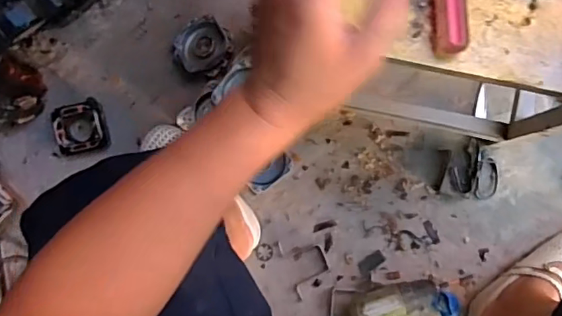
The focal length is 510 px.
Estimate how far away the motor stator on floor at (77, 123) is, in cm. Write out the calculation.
Opposite edges: (73, 103), (86, 154)
Actual span ≈ 8.9 cm
Span in the image = √((86 - 73)² + (154 - 103)²) = 53 px
Depth = focal length · actual span / span in the image = 510 · 8.9 / 53 = 85.6 cm
